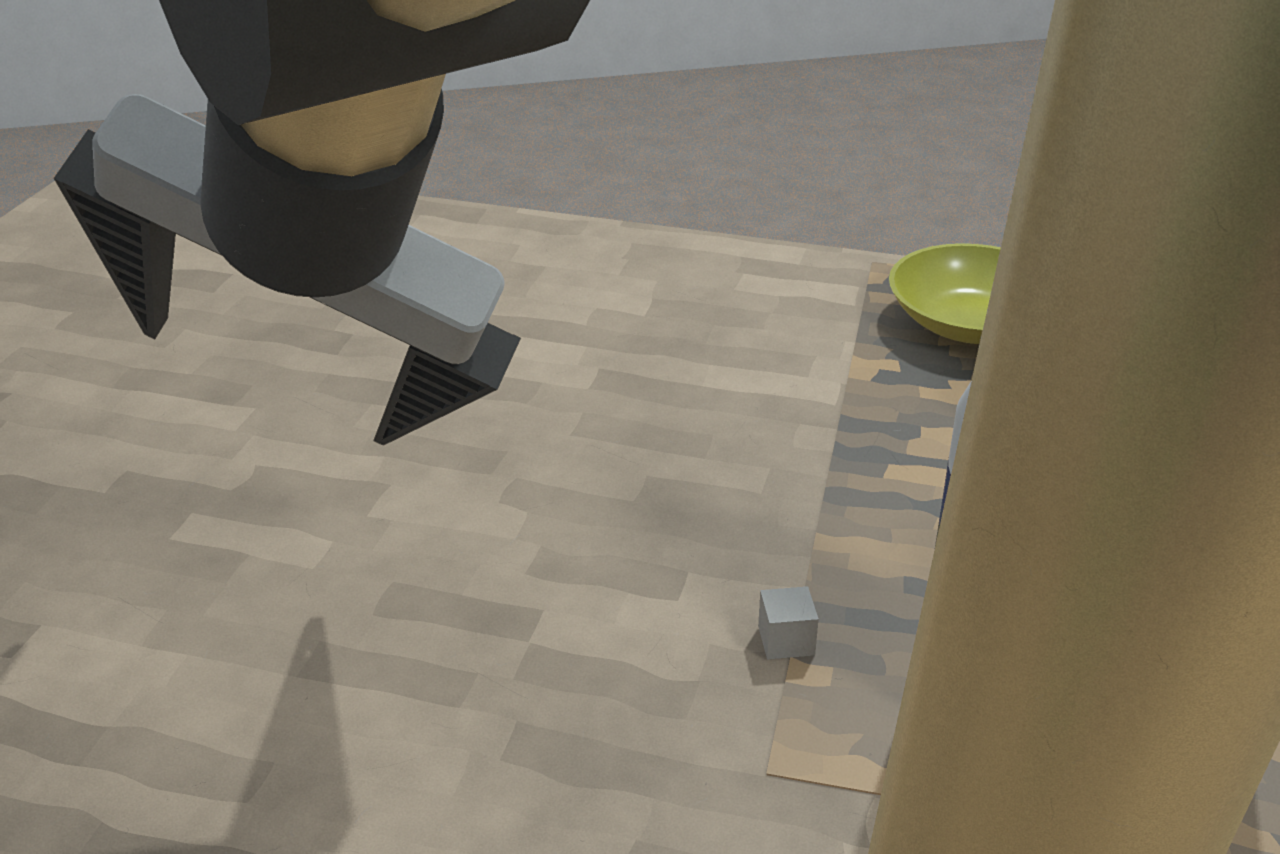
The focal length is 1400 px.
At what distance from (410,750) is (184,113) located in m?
2.767

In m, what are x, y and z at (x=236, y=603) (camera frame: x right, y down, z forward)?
(-0.183, 0.080, 0.634)

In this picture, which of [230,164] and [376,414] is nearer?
[230,164]

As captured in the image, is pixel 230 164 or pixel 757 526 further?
pixel 757 526

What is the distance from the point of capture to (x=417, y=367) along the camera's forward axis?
1.746ft

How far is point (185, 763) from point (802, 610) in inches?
10.21

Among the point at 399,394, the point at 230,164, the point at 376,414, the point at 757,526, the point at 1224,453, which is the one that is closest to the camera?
the point at 1224,453

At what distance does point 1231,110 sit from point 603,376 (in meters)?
0.637

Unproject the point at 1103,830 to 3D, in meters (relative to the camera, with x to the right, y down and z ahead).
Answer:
(0.076, 0.066, 0.230)

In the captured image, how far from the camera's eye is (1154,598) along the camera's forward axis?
20.0 cm

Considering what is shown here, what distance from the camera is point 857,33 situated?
330.4 centimetres

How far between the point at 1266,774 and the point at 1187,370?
436mm

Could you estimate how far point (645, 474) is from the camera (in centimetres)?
71.4

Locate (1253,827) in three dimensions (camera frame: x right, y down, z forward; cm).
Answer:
(23.1, 15.1, 52.8)

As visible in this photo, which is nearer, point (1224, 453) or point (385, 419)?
point (1224, 453)

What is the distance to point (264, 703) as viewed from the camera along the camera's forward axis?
583 mm

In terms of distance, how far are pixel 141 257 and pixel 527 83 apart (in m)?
2.752

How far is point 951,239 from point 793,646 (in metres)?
2.061

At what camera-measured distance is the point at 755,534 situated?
0.674 meters

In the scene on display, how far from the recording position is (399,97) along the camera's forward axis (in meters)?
0.383

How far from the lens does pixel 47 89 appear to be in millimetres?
2959

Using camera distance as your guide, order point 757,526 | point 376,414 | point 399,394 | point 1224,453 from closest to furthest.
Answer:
point 1224,453 < point 399,394 < point 757,526 < point 376,414

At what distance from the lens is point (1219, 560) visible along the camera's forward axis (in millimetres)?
192
